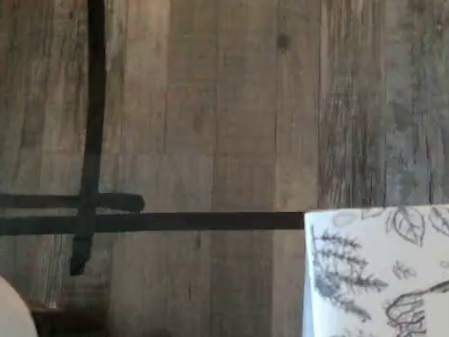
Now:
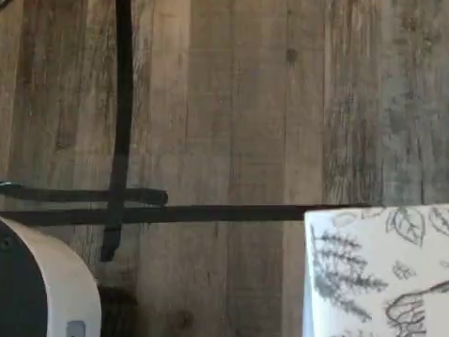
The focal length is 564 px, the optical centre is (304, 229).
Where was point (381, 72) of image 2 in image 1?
[385, 60]
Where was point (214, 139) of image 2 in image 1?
[196, 137]
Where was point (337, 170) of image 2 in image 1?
[335, 171]
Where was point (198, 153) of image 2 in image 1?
[178, 153]
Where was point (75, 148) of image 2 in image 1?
[42, 147]
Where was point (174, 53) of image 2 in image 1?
[151, 39]
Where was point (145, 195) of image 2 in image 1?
[118, 200]
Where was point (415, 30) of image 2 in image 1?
[423, 12]
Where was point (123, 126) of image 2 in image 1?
[95, 123]
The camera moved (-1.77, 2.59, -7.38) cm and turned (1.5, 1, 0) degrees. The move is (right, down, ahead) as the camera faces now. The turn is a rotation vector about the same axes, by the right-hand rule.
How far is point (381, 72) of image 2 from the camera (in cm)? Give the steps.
Same point in image 1: (385, 60)
Lens distortion: small
Without the rotation = (385, 60) rotated by (-1.5, -1, 0) degrees = (374, 76)
Disparity in x = 374 - 381 = -7 px, too small to triangulate
Estimated depth ~ 70.1 cm
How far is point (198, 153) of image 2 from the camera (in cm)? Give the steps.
Same point in image 1: (178, 153)
Lens distortion: small
Without the rotation = (178, 153) rotated by (-1.5, -1, 0) degrees = (168, 168)
Disparity in x = 168 - 198 = -30 px
Pixels from centre = 168 - 304 = -136 px
Depth = (focal length * move right - pixels from centre * move ahead) / disparity = (564 * (-1.77) - (-136) * (-7.38)) / (-30) = (-998.28 - 1003.68) / (-30) = -2001.96 / (-30) = 66.7 cm
